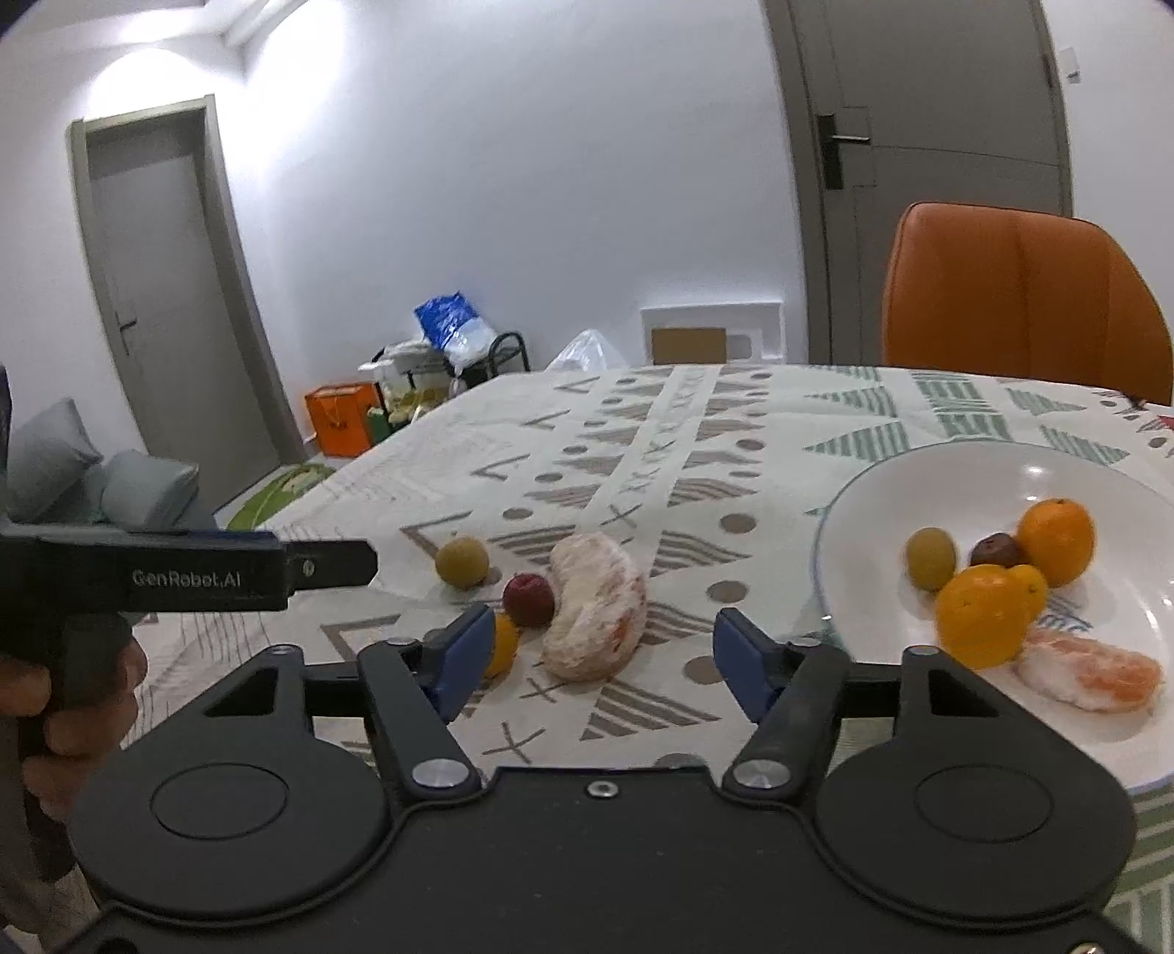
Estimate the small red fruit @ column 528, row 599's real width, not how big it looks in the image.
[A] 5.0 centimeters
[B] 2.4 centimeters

[B]

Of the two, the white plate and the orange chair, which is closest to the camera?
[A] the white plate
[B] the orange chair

[A]

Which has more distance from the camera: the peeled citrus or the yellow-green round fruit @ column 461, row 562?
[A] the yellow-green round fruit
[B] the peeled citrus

[A]

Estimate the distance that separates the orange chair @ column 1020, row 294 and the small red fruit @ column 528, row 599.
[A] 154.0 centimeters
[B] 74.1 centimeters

[B]

